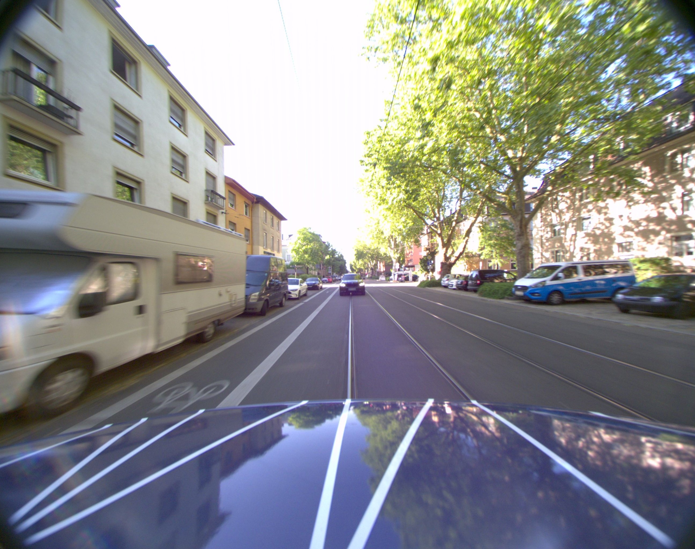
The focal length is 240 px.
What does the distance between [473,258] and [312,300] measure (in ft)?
125

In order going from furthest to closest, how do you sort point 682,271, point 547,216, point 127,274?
point 547,216, point 682,271, point 127,274

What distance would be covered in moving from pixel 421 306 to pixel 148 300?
427 inches

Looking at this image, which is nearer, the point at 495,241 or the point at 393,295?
the point at 393,295

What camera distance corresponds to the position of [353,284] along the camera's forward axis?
746 inches

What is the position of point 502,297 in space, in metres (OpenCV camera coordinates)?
(9.00, 1.20, 14.28)

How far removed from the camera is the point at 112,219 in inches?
134

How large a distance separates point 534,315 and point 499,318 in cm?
216

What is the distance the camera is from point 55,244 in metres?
2.74

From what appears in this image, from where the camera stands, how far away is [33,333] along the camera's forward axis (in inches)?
109

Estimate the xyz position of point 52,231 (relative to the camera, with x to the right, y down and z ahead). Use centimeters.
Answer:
(-327, -51, 270)

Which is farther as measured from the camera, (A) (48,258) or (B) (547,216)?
(B) (547,216)

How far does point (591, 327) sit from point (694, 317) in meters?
4.34

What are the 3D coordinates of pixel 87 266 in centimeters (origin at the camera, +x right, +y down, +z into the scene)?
(-368, -16, 343)

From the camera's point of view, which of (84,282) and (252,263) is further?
(252,263)

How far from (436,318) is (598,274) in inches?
339

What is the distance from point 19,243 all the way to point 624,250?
104 ft

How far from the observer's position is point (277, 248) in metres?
33.1

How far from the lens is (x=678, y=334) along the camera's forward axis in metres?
6.47

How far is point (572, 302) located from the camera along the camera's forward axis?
1130cm

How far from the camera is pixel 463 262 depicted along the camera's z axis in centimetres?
4367

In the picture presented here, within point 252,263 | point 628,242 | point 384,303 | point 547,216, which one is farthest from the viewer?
point 547,216

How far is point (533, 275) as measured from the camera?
40.7 ft
